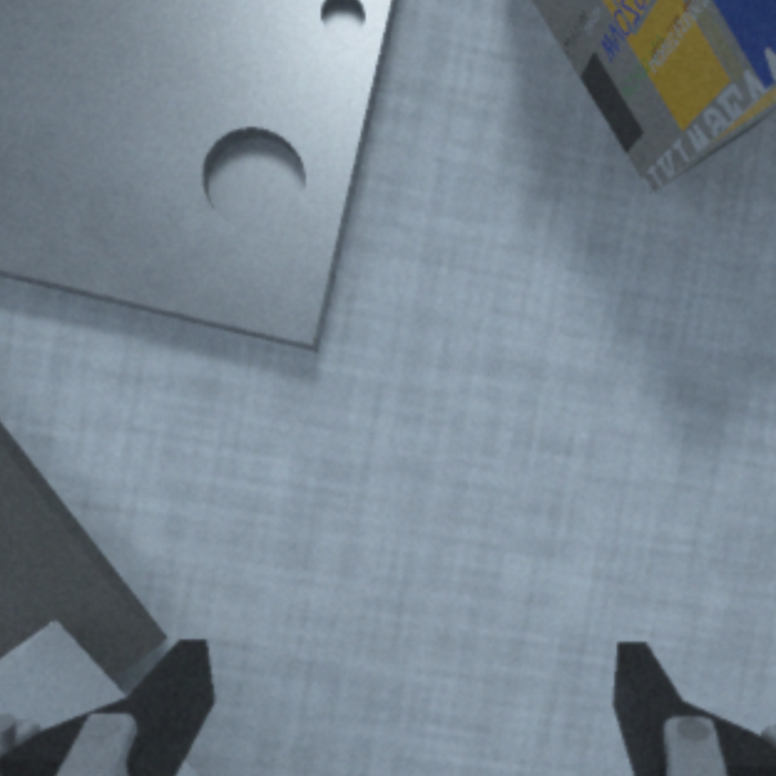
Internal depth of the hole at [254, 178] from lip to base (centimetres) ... 0.6
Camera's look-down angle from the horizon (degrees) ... 86
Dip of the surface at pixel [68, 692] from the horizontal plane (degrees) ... 90
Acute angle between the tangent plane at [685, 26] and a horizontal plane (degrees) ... 90
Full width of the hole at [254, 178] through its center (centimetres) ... 2.4
